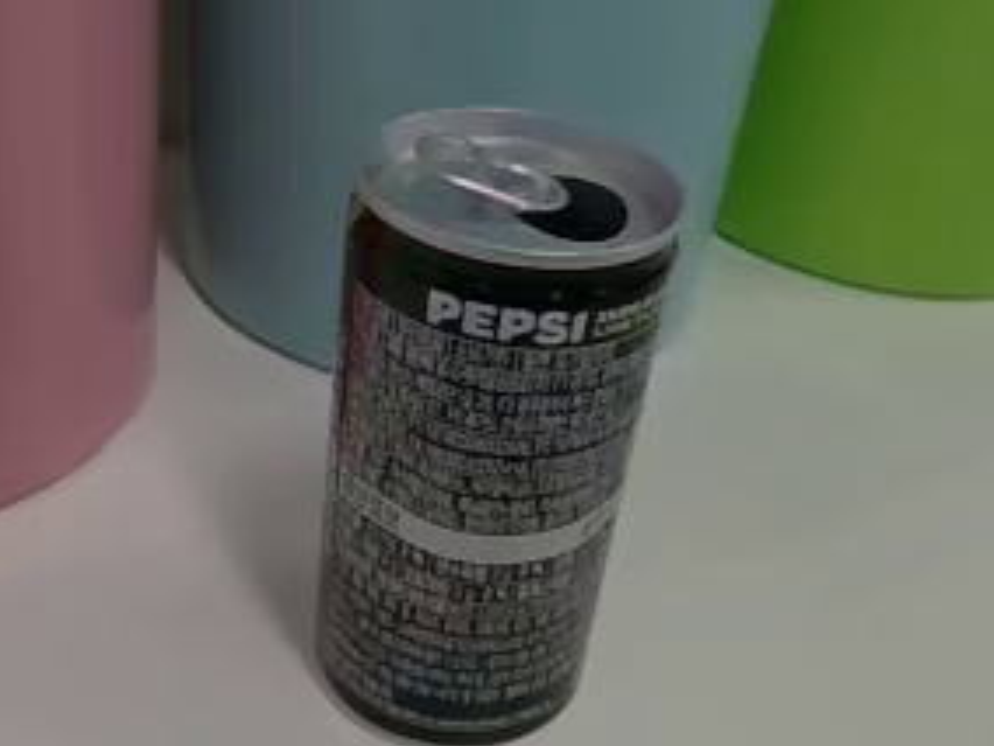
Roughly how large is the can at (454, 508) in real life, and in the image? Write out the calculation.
Real size: about 11.1 cm
Edges: (406, 733), (538, 117)
Size in pixels = sqrt((538 - 406)^2 + (733 - 117)^2) = 630 px
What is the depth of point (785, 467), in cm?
34.2
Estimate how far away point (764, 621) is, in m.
0.292
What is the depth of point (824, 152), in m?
0.404
